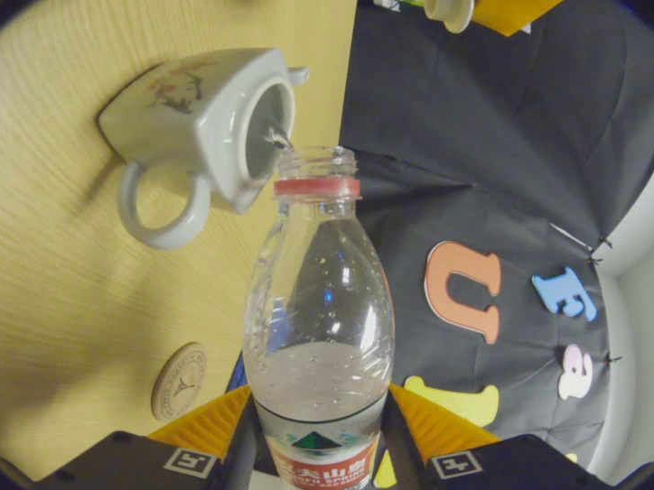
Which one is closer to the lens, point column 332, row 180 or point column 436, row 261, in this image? Point column 332, row 180, it seems.
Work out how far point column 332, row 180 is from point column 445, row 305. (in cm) Straight line: 68.5 cm.
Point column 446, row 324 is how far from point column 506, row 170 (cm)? I'd say 56.5 cm.
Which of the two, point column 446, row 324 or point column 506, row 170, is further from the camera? Farther: point column 506, row 170
